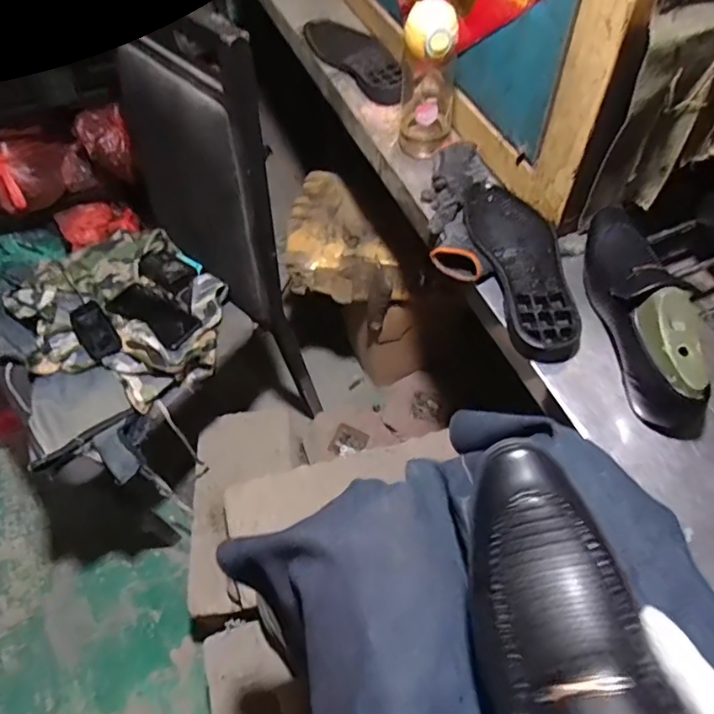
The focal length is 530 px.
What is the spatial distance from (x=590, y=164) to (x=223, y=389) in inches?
41.17

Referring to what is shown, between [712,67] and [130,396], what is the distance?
874 mm

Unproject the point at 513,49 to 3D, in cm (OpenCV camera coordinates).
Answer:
(20.0, -39.5, 68.7)

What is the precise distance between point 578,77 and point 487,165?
0.735 ft

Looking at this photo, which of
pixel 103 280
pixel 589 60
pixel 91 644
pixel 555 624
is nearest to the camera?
pixel 555 624

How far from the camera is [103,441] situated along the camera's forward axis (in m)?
0.83

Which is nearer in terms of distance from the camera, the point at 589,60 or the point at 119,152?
the point at 589,60

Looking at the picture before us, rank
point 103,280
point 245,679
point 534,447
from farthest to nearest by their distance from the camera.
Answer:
point 103,280
point 245,679
point 534,447

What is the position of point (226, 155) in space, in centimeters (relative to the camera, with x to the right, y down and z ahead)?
(-18.6, -28.6, 75.9)

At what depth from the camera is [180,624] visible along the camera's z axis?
43.94 inches

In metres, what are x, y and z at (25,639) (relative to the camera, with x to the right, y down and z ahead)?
(-0.697, 0.594, 1.125)

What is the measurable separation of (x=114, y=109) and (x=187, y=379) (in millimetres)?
646

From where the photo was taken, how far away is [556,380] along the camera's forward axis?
1.939ft

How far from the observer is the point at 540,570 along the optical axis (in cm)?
30.5

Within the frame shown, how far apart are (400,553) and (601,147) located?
479mm

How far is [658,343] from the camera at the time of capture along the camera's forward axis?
52.4 centimetres

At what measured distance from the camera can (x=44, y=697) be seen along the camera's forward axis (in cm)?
105.3

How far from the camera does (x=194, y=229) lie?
946mm

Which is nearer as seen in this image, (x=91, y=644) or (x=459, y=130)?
(x=459, y=130)

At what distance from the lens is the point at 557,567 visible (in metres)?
0.30

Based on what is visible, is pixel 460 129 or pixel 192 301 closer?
pixel 460 129

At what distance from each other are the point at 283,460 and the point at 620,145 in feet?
2.66

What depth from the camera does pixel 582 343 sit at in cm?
60.9
